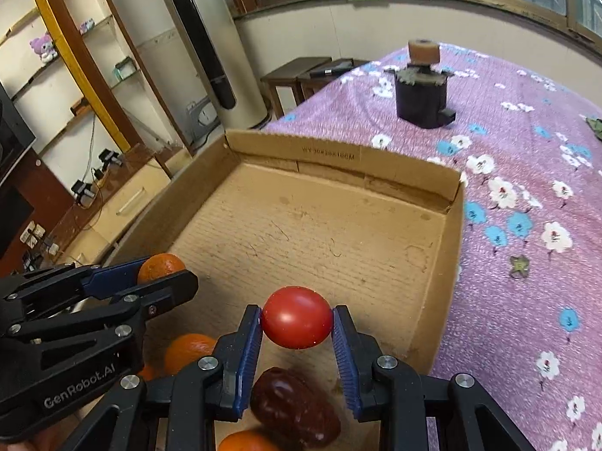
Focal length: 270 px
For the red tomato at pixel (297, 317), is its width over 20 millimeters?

Yes.

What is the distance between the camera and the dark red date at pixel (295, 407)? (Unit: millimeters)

It's 101 millimeters away.

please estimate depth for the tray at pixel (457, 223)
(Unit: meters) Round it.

It's 0.14 meters away.

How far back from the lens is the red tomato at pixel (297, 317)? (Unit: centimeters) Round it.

About 11 centimeters.

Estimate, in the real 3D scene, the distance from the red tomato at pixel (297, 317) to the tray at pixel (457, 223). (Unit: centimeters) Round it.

Roughly 11 centimeters.

